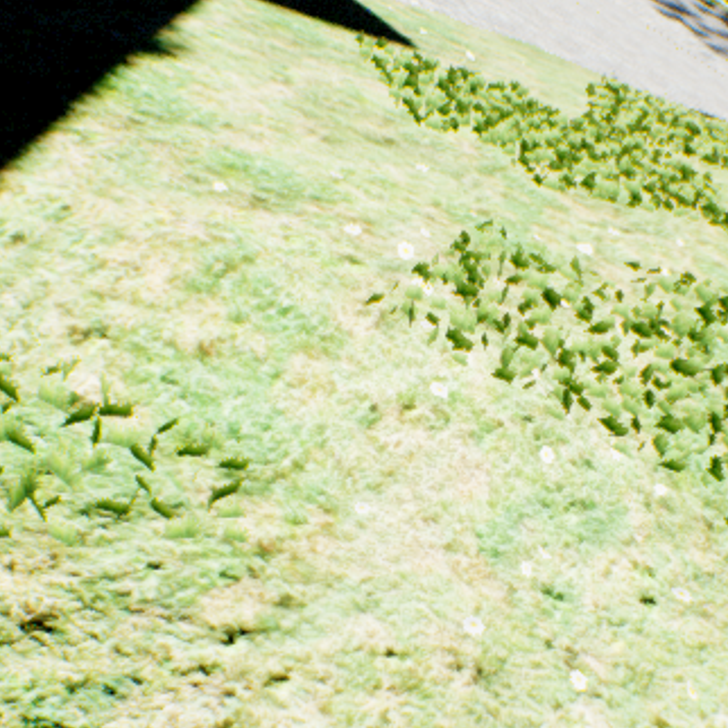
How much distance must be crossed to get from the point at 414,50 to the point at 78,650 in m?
5.41

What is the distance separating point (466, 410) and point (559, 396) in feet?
1.24

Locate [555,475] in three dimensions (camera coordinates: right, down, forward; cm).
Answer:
(77, 45, 280)

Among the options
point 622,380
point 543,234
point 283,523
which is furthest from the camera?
point 543,234

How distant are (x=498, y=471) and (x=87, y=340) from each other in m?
1.56

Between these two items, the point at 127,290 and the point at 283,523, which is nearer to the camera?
the point at 283,523

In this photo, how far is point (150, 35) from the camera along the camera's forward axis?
4387 millimetres

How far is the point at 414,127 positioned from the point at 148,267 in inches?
94.1

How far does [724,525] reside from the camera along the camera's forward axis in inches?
124

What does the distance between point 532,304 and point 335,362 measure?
1.09m

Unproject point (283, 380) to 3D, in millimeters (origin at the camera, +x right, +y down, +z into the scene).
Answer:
(-284, 76, 2765)

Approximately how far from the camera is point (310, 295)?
2.95 m

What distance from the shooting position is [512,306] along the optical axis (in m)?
3.38

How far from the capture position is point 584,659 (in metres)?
2.33

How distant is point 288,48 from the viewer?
501 cm

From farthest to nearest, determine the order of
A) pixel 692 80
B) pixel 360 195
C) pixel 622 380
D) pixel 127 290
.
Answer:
1. pixel 692 80
2. pixel 360 195
3. pixel 622 380
4. pixel 127 290

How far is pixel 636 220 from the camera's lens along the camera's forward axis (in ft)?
15.7

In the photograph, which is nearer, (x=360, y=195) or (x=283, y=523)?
(x=283, y=523)

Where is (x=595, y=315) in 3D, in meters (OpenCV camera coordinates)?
(1.18, -0.24, 3.60)

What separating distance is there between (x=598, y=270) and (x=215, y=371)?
2.32 m

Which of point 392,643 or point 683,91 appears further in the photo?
point 683,91

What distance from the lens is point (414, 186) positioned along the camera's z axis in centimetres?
408

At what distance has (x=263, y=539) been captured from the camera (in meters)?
2.33
